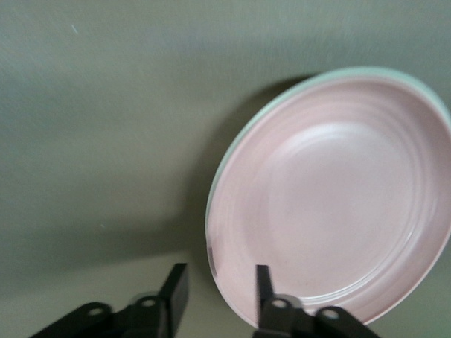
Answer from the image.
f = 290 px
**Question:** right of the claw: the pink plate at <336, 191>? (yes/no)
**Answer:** yes

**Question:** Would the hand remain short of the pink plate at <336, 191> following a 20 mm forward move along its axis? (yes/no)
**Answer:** yes

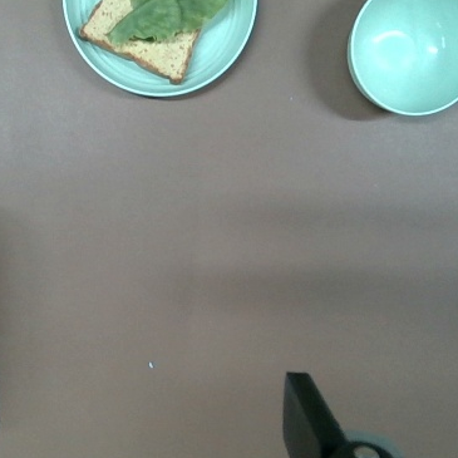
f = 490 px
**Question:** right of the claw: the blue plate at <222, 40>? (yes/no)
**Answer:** yes

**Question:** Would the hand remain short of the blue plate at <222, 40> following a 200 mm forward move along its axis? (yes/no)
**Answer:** yes

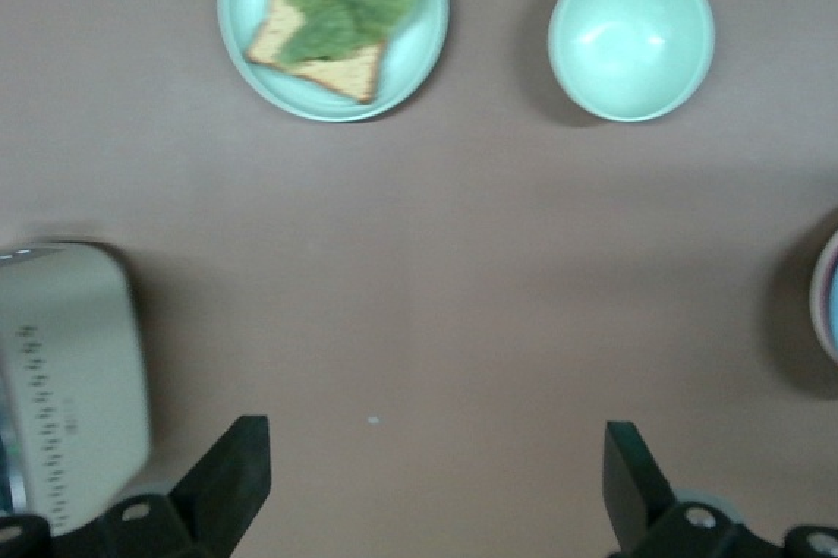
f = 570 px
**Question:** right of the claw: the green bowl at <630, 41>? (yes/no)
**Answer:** yes

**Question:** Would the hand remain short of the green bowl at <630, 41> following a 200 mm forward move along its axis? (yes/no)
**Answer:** yes

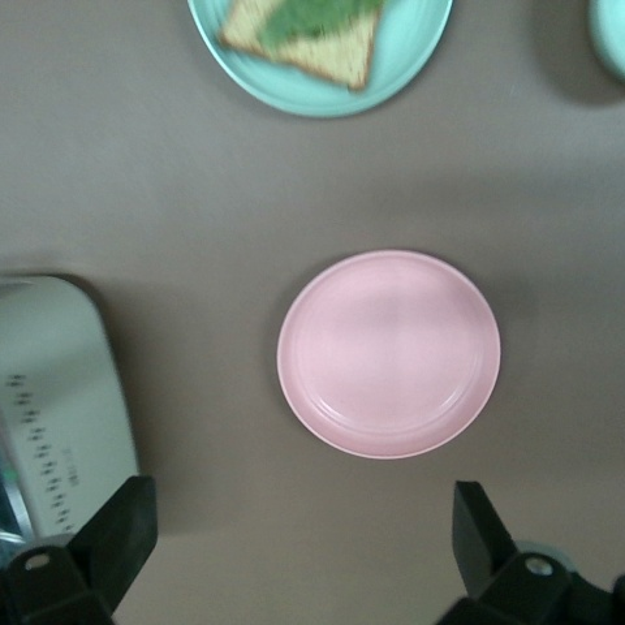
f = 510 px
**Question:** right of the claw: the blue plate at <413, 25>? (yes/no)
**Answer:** yes

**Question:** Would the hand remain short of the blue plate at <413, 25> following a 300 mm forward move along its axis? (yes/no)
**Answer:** no

